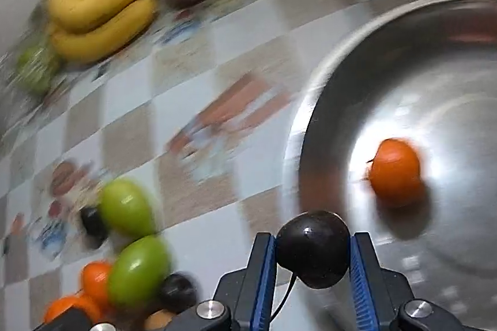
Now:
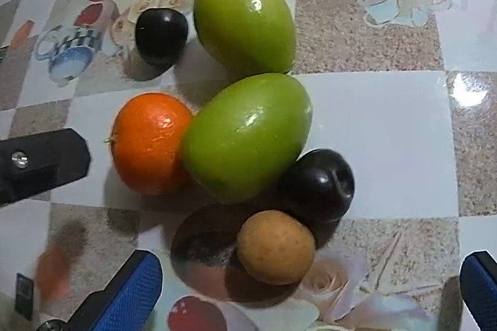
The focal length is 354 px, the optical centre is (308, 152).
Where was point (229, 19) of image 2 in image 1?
[114, 214]
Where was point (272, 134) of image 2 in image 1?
[143, 273]
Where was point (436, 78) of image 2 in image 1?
[235, 207]
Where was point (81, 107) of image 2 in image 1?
[67, 272]
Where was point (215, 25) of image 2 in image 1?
[110, 218]
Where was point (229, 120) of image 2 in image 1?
[122, 271]
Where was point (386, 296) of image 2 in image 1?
out of view
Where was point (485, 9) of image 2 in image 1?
[264, 140]
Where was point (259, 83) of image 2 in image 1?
[136, 246]
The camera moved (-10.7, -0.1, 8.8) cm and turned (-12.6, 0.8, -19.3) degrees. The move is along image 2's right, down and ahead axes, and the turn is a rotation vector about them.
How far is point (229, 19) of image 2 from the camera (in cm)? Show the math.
Match in image 1: (114, 214)
Lens distortion: too large to triangulate
Estimated depth: about 12.9 cm
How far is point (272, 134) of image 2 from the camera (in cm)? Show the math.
Match in image 1: (143, 273)
Lens distortion: too large to triangulate
Estimated depth: about 11.3 cm
